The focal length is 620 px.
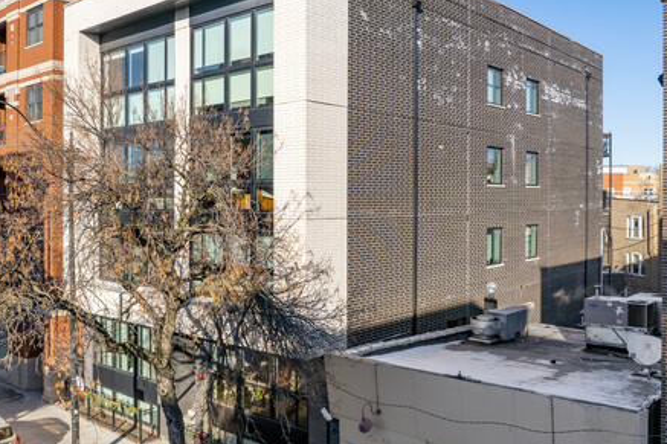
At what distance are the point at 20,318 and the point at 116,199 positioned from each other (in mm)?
3375

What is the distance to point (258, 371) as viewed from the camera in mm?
17949

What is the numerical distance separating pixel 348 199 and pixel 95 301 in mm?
10547

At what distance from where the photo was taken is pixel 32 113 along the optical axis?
25.0 metres

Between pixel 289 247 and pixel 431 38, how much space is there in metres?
8.60

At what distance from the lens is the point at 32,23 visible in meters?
24.8

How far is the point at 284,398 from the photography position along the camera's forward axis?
1713cm

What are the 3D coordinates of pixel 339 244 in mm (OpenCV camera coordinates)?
(144, 585, 16118)

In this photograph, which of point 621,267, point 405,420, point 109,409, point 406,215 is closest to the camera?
point 405,420

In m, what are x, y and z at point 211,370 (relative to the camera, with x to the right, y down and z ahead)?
(-3.61, 4.35, 18.25)

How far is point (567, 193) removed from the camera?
92.2 ft

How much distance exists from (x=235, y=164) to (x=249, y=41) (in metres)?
3.52

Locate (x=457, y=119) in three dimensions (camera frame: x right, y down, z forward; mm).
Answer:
(4055, -3382, 20678)

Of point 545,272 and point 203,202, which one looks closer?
point 203,202

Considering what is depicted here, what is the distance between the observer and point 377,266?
17462mm

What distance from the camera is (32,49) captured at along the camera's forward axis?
2466cm

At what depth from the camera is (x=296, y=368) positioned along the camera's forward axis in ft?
51.0

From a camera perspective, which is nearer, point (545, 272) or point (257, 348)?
point (257, 348)

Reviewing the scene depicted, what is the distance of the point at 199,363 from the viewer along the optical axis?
1941cm

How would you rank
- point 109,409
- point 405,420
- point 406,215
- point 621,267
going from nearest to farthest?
point 405,420, point 406,215, point 109,409, point 621,267

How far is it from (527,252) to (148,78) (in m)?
15.9

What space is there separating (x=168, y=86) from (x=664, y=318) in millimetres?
14864

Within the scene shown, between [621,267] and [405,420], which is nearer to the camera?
[405,420]
